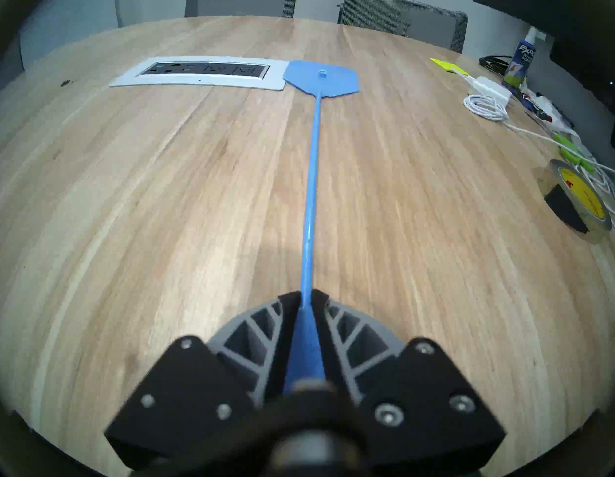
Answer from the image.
Q1. How long would a straight line from the spot at pixel (254, 51) to the spot at pixel (487, 150) be?
1: 39.4 centimeters 2: 26.2 centimeters
A1. 1

Q2. Compare the depth of the spot at pixel (145, 258) and the spot at pixel (487, 150); which is closer to the camera?
1: the spot at pixel (487, 150) 2: the spot at pixel (145, 258)
A2. 2

Q3. Next, the distance between the spot at pixel (422, 207) and the spot at pixel (170, 131).
1: 11.2 centimeters 2: 23.1 centimeters 3: 47.8 centimeters 4: 98.8 centimeters
A3. 2

Q4. I'm wondering how far the spot at pixel (390, 281) is from the spot at pixel (145, 258).
1: 39.7 centimeters 2: 28.3 centimeters 3: 14.4 centimeters 4: 20.2 centimeters
A4. 3

Q5. Compute the depth of the spot at pixel (390, 281) in camera coordinates.
1: 9.1 centimeters 2: 14.0 centimeters
A5. 2

Q6. The spot at pixel (309, 272) or the spot at pixel (422, 207), farther from camera?
1: the spot at pixel (422, 207) 2: the spot at pixel (309, 272)
A6. 1

Q7. Please tell me the depth of the spot at pixel (170, 131) as seen from the camera.
1: 12.7 centimeters 2: 20.6 centimeters
A7. 2

Q8. Give me the depth of the spot at pixel (254, 51).
1: 37.0 centimeters 2: 8.5 centimeters 3: 17.8 centimeters
A8. 1

